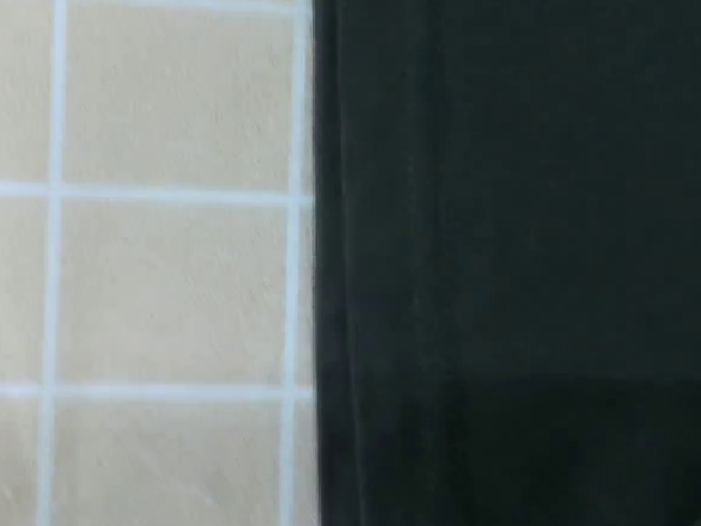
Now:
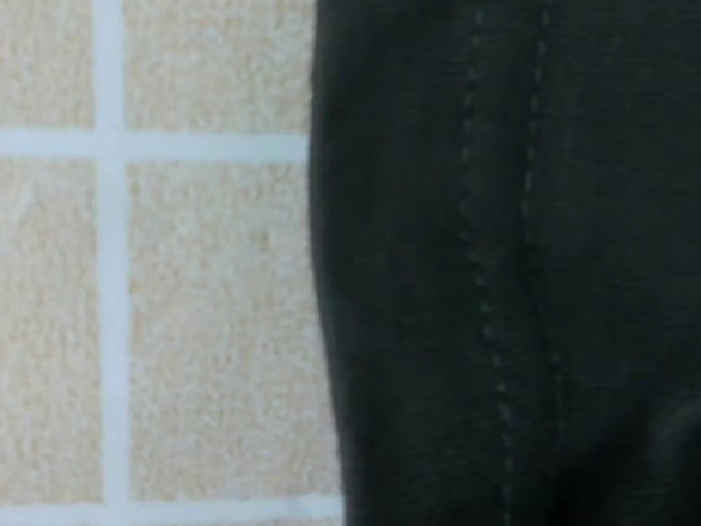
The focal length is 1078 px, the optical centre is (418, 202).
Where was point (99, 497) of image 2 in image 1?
out of view
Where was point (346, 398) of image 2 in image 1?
out of view
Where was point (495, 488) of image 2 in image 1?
out of view
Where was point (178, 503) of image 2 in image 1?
out of view
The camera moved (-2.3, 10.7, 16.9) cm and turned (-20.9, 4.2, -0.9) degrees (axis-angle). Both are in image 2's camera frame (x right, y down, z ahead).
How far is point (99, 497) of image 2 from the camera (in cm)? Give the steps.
Same point in image 1: out of view, so can't triangulate
Estimated depth ≈ 11.1 cm
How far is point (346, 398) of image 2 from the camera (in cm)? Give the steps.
Same point in image 1: out of view, so can't triangulate
Estimated depth ≈ 10.7 cm
